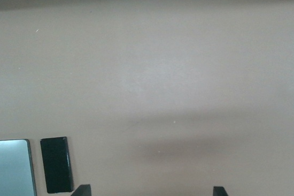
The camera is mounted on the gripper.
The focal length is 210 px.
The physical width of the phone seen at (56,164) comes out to 7.5 centimeters.
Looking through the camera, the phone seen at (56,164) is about 57.3 centimeters away.
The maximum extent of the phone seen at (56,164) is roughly 15.7 centimeters.
